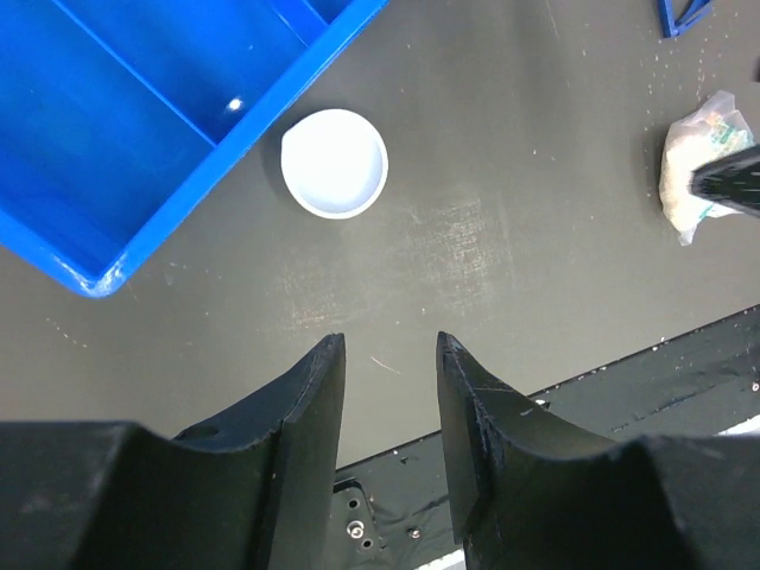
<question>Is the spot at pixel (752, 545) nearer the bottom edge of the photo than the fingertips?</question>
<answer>Yes.</answer>
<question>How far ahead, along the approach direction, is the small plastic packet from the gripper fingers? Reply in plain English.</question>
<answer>Along the gripper's pointing direction, the small plastic packet lies ahead of the fingertips by 239 mm.</answer>
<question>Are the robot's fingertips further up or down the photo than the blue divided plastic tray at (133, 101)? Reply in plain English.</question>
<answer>The robot's fingertips are further down in the photo.</answer>
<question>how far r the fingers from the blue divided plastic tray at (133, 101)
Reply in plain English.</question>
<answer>From the fingertips, the distance to the blue divided plastic tray comes to 229 mm.</answer>
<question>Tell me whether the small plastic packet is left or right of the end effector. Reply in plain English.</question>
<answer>To grasp the small plastic packet, the jaws have to slide right.</answer>
